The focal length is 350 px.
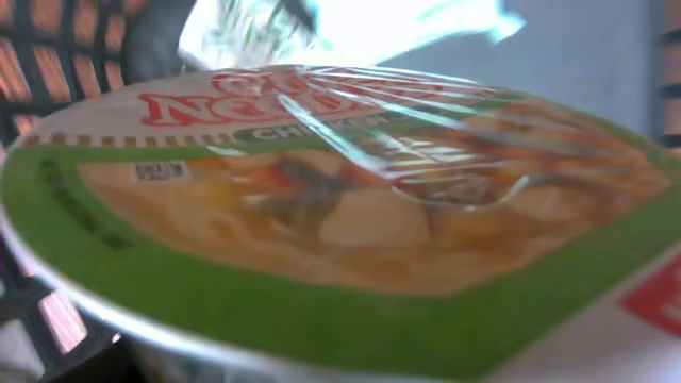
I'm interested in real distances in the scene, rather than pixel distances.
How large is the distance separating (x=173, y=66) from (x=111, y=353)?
0.22 m

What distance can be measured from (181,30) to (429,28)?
17.2 centimetres

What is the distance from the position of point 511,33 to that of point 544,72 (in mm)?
40

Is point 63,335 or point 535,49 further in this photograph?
point 535,49

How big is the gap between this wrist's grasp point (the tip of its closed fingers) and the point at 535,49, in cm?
25.9

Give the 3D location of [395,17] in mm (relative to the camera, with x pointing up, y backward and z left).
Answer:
(124, -244, -37)

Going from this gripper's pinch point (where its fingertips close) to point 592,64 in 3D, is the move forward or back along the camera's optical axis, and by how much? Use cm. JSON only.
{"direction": "forward", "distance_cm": 16.4}

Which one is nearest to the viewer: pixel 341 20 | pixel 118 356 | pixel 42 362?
pixel 118 356

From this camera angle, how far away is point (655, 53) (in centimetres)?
24.6

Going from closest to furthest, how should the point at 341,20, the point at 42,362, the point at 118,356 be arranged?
1. the point at 118,356
2. the point at 42,362
3. the point at 341,20

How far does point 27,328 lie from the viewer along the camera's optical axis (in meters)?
0.13

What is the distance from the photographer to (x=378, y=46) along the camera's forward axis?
0.25 meters

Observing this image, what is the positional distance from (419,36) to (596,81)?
14.1 cm

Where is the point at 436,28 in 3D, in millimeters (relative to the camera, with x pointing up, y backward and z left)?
(119, -249, -68)

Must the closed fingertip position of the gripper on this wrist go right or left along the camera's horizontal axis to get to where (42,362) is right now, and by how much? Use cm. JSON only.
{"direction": "left", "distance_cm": 11.7}

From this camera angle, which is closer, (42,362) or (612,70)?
(42,362)

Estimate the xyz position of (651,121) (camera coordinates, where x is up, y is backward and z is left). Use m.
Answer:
(0.053, -0.255, -0.231)

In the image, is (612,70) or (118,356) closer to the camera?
(118,356)

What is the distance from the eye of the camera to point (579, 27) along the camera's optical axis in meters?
0.25

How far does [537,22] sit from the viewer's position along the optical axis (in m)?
0.25

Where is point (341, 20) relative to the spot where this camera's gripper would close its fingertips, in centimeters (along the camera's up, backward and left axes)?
(15.4, -14.7, 0.0)

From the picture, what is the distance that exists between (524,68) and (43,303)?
31.7 cm

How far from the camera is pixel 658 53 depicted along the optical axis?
0.802 ft

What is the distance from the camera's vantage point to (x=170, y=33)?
226 mm

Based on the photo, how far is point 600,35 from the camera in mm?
253

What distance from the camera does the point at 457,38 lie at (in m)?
0.25
